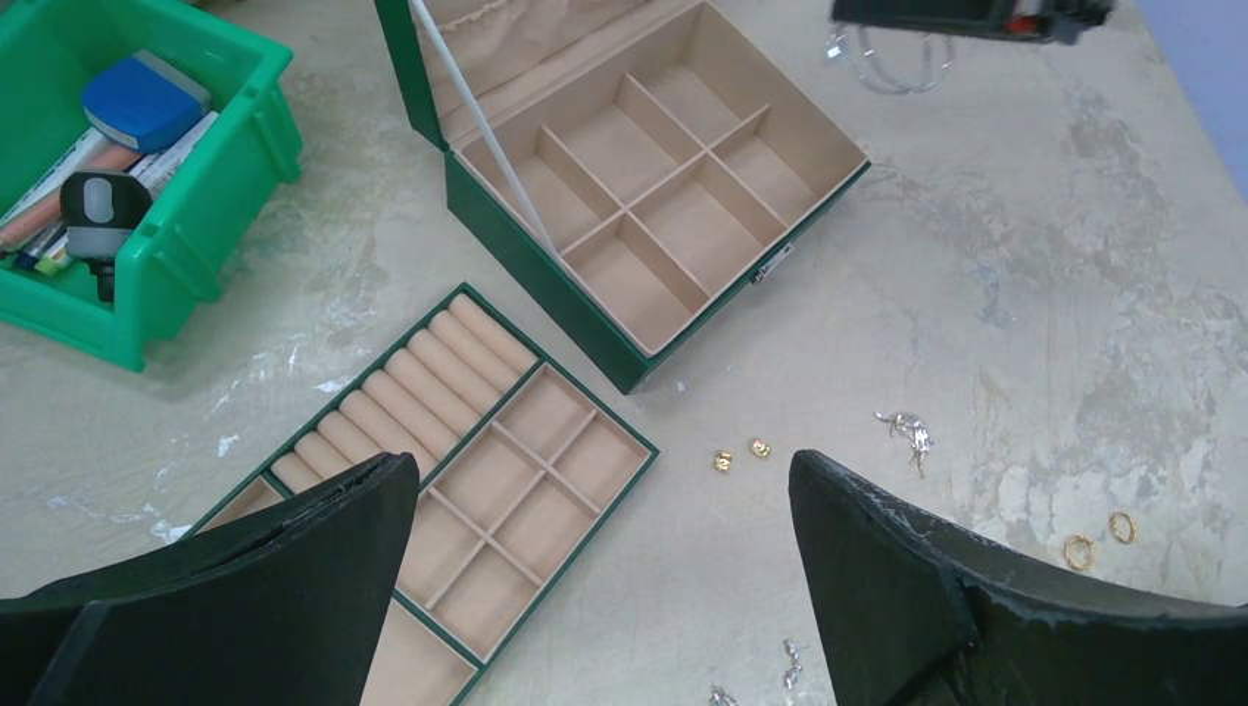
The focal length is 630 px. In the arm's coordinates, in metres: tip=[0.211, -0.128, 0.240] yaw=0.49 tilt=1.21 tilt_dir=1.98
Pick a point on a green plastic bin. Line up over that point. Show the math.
Green plastic bin: at (66, 37)
Where the gripper would land: (529, 545)
Gap right in the image ≈ -0.262 m
Gap up in the image ≈ 0.246 m
Image right, in the arm's axes = (cos(yaw), sin(yaw)) = (cos(0.49), sin(0.49)) = (0.882, 0.471)
Image up, in the arm's axes = (-sin(yaw), cos(yaw)) = (-0.471, 0.882)
Move = gap right · image right + gap up · image up = -0.262 · (0.882, 0.471) + 0.246 · (-0.471, 0.882) = (-0.347, 0.094) m
Goal = tip + move = (0.211, -0.128) + (-0.347, 0.094) = (-0.136, -0.034) m
Length of the move = √((-0.347)² + 0.094²) = 0.360 m
Lined up already (within 0.02 m)? 0.360 ≥ 0.02, so no
